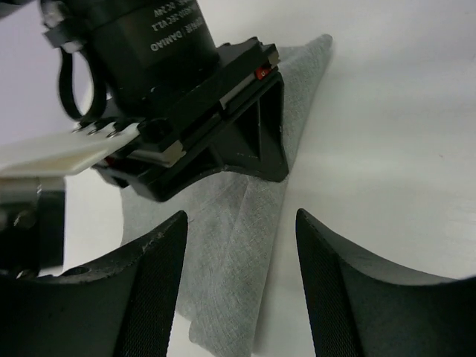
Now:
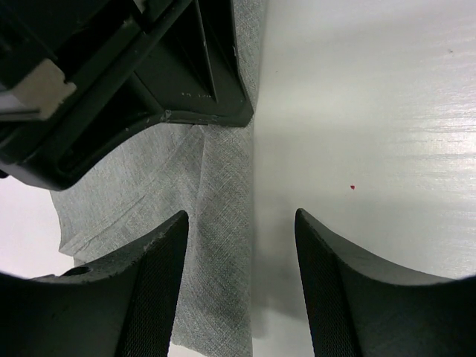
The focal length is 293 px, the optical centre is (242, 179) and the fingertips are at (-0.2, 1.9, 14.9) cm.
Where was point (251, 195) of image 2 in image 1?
[274, 235]
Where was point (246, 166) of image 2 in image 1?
[274, 212]
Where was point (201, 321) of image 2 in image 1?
[215, 325]
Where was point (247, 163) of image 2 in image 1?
[275, 210]
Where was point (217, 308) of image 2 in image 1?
[230, 317]
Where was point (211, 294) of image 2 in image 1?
[227, 305]
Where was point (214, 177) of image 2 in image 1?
[248, 215]
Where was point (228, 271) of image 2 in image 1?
[244, 290]
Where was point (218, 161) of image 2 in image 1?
[254, 204]
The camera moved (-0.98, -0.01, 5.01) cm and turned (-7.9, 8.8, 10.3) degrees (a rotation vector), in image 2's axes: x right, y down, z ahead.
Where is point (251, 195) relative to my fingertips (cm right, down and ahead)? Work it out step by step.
Match in image 1: (274, 235)
Lens distortion: small
Without the rotation = (274, 235) rotated by (7.9, -8.8, -10.3) degrees = (235, 191)
Parallax in x = 235 - 251 = -16 px
Pixels from centre = 235 - 242 = -7 px
Depth = (focal length * move right - pixels from centre * move ahead) / parallax = (293 * (-0.98) - (-7) * 5.01) / (-16) = (-287.14 - (-35.07)) / (-16) = -252.07 / (-16) = 15.8 cm
Right of the camera = (x - centre x) * depth / focal length = (251 - 242) * 15.8 / 293 = 0.5 cm
Down from the camera = (y - centre y) * depth / focal length = (195 - 179) * 15.8 / 293 = 0.9 cm
From the fingertips = (right, down, depth) - fingertips = (0.5, 0.9, 15.8) - (-0.2, 1.9, 14.9) = (0.7, -1.0, 0.9) cm
Between the fingers? maybe
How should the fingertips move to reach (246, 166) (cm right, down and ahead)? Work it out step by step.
Match in image 1: (274, 212)
Lens distortion: small
Without the rotation = (274, 212) rotated by (7.9, -8.8, -10.3) degrees = (231, 169)
Parallax in x = 231 - 246 = -15 px
Pixels from centre = 231 - 242 = -11 px
Depth = (focal length * move right - pixels from centre * move ahead) / parallax = (293 * (-0.98) - (-11) * 5.01) / (-15) = (-287.14 - (-55.11)) / (-15) = -232.03 / (-15) = 15.5 cm
Right of the camera = (x - centre x) * depth / focal length = (246 - 242) * 15.5 / 293 = 0.2 cm
Down from the camera = (y - centre y) * depth / focal length = (166 - 179) * 15.5 / 293 = -0.7 cm
From the fingertips = (right, down, depth) - fingertips = (0.2, -0.7, 15.5) - (-0.2, 1.9, 14.9) = (0.4, -2.6, 0.6) cm
Between the fingers? no
